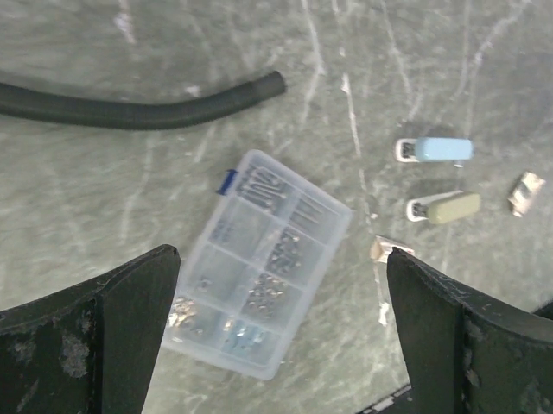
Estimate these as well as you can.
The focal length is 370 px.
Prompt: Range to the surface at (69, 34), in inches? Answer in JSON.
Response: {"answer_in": 12.8}

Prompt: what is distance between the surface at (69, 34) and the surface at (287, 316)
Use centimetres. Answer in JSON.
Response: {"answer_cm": 32.5}

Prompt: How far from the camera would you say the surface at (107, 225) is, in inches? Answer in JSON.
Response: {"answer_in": 13.8}

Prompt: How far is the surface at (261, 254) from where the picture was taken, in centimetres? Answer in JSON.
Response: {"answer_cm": 37.0}

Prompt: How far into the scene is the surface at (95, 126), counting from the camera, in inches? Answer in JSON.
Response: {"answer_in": 12.8}

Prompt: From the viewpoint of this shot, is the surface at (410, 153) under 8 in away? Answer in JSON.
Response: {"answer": false}

